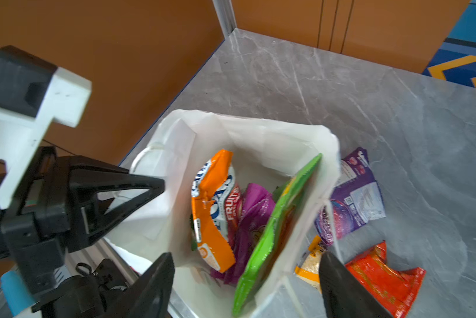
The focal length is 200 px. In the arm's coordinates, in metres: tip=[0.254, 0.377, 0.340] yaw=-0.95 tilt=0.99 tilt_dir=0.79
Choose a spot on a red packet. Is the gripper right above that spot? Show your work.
Red packet: at (382, 277)
Where the gripper would land: (271, 263)
Offset right in the image: about 0.150 m
Offset up in the image: about -0.017 m
Image right, in the arm's axes = (cos(yaw), sin(yaw)) = (cos(-0.95), sin(-0.95)) = (0.582, -0.813)
Image up, in the arm's axes = (-sin(yaw), cos(yaw)) = (0.813, 0.582)
Move = offset right * image right + offset up * image up = 0.150 * (0.582, -0.813) + (-0.017) * (0.813, 0.582) = (0.073, -0.132) m
Target = tip + move = (0.254, 0.377) + (0.073, -0.132) = (0.327, 0.245) m
Distance to move = sqrt(0.073^2 + (-0.132)^2) = 0.151 m
Lined up (within 0.02 m)? 0.151 >= 0.02, so no
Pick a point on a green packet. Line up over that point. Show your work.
Green packet: at (275, 223)
Where the gripper would land: (271, 263)
Offset right in the image: about 0.007 m
Offset up in the image: about 0.033 m
Image right, in the arm's axes = (cos(yaw), sin(yaw)) = (cos(-0.95), sin(-0.95)) = (0.582, -0.813)
Image up, in the arm's axes = (-sin(yaw), cos(yaw)) = (0.813, 0.582)
Move = offset right * image right + offset up * image up = 0.007 * (0.582, -0.813) + 0.033 * (0.813, 0.582) = (0.031, 0.014) m
Target = tip + move = (0.254, 0.377) + (0.031, 0.014) = (0.285, 0.391) m
Distance to move = sqrt(0.031^2 + 0.014^2) = 0.034 m
Lined up to begin with (within 0.02 m)? 0.034 >= 0.02, so no
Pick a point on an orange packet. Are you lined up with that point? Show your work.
Orange packet: at (214, 211)
Where the gripper would land: (271, 263)
Offset right in the image: about -0.062 m
Offset up in the image: about 0.049 m
Image right, in the arm's axes = (cos(yaw), sin(yaw)) = (cos(-0.95), sin(-0.95)) = (0.582, -0.813)
Image up, in the arm's axes = (-sin(yaw), cos(yaw)) = (0.813, 0.582)
Move = offset right * image right + offset up * image up = -0.062 * (0.582, -0.813) + 0.049 * (0.813, 0.582) = (0.004, 0.079) m
Target = tip + move = (0.254, 0.377) + (0.004, 0.079) = (0.258, 0.456) m
Distance to move = sqrt(0.004^2 + 0.079^2) = 0.079 m
Lined up (within 0.02 m)? 0.079 >= 0.02, so no
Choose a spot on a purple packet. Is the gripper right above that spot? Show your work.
Purple packet: at (354, 198)
Where the gripper would land: (271, 263)
Offset right in the image: about 0.138 m
Offset up in the image: about 0.098 m
Image right, in the arm's axes = (cos(yaw), sin(yaw)) = (cos(-0.95), sin(-0.95)) = (0.582, -0.813)
Image up, in the arm's axes = (-sin(yaw), cos(yaw)) = (0.813, 0.582)
Move = offset right * image right + offset up * image up = 0.138 * (0.582, -0.813) + 0.098 * (0.813, 0.582) = (0.160, -0.055) m
Target = tip + move = (0.254, 0.377) + (0.160, -0.055) = (0.414, 0.322) m
Distance to move = sqrt(0.160^2 + (-0.055)^2) = 0.169 m
Lined up (within 0.02 m)? 0.169 >= 0.02, so no
